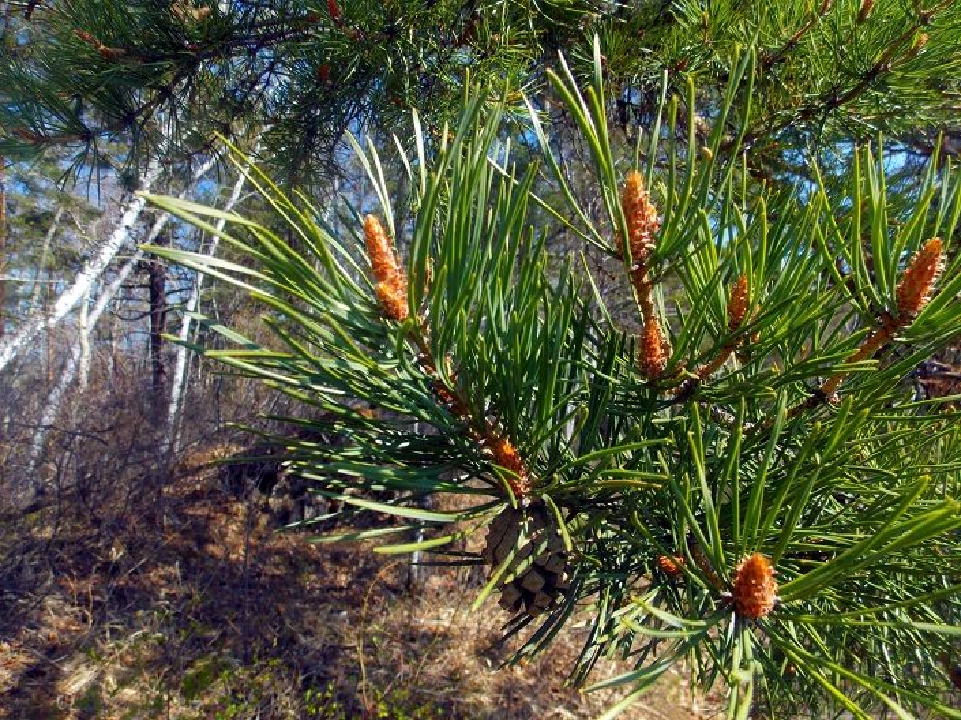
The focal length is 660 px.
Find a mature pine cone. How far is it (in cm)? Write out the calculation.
Pixel: (529, 559)
Edge pixels: (517, 509), (539, 614)
Size in pixels = sqrt((539 - 517)^2 + (614 - 509)^2) = 107 px
Physical size ≈ 4.2 cm
Distance = focal length * physical size / size in pixels = 660 * 4.2 / 107 = 25.9 cm
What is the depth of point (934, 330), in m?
0.245
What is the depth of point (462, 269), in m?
0.241
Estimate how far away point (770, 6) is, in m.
0.353
